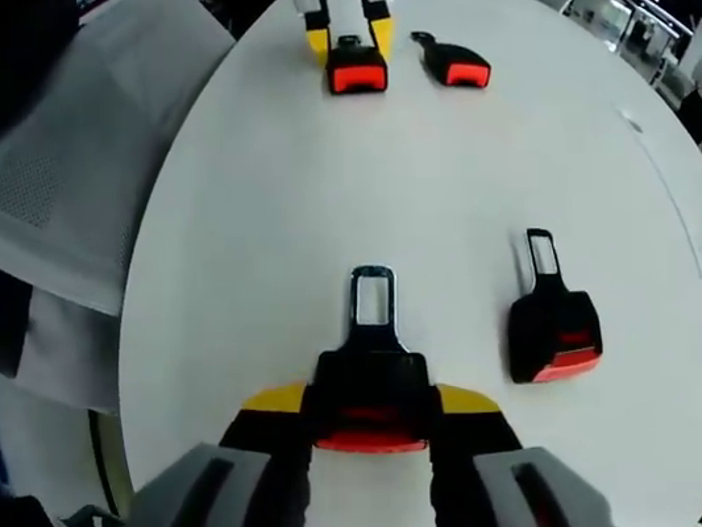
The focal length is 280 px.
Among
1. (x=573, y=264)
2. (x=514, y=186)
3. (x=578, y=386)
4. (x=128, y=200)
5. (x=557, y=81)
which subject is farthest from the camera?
(x=557, y=81)

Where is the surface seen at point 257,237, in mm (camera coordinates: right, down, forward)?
(-57, -16, 162)

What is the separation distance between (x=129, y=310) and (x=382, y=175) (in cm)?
20.0

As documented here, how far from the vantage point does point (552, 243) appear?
0.142m

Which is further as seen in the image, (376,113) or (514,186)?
(376,113)

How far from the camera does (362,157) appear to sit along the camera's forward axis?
0.181m

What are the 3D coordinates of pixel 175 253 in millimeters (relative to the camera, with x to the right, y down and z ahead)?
(-119, -7, 163)

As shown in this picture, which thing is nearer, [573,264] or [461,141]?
[573,264]

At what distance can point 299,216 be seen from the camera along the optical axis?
16.5 cm

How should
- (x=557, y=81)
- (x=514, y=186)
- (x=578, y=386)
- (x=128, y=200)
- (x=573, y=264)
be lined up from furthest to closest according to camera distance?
(x=557, y=81) > (x=128, y=200) > (x=514, y=186) > (x=573, y=264) > (x=578, y=386)

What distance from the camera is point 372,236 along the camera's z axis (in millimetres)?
156

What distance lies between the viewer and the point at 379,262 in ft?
0.491

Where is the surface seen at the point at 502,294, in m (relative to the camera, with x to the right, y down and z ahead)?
(0.084, 0.017, 0.138)

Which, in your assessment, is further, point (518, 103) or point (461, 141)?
point (518, 103)

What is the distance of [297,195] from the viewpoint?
172 mm

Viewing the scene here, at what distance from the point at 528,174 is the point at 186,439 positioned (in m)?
0.288

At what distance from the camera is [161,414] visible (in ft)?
0.396

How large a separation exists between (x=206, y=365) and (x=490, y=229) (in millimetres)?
184

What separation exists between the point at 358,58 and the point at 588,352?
265 millimetres

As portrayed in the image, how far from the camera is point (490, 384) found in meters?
0.120

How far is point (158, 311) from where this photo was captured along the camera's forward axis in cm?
14.7

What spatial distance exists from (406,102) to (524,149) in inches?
4.23

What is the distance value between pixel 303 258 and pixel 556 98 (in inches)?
13.28
